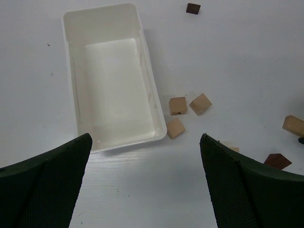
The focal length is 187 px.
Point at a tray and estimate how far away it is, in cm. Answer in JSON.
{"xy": [100, 11], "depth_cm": 35.3}
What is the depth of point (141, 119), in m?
0.39
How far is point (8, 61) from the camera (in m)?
0.41
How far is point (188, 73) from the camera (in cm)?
42.1
